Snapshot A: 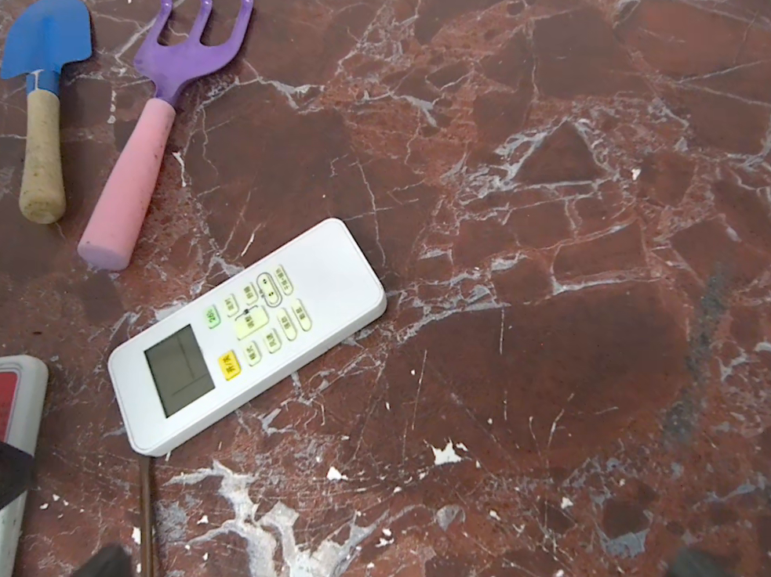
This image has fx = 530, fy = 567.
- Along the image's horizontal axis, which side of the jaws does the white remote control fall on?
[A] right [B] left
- B
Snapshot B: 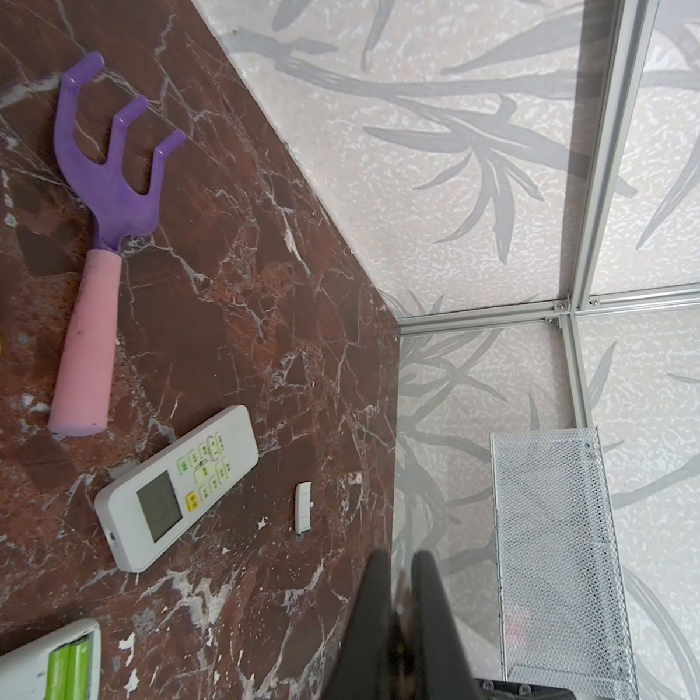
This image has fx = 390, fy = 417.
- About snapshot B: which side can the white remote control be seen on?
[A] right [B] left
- B
